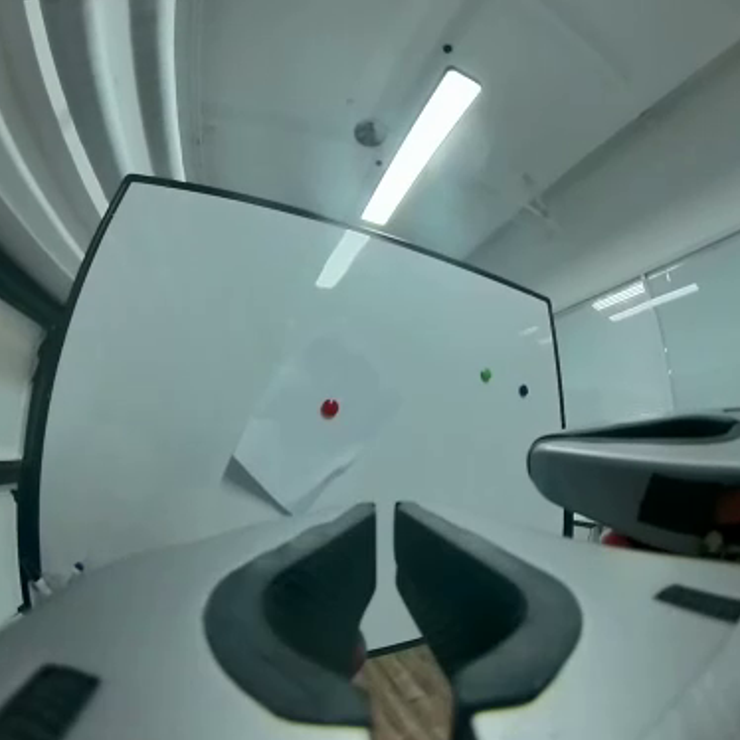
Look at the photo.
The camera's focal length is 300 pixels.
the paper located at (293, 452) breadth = 19.6cm.
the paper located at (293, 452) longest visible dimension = 28.8cm.
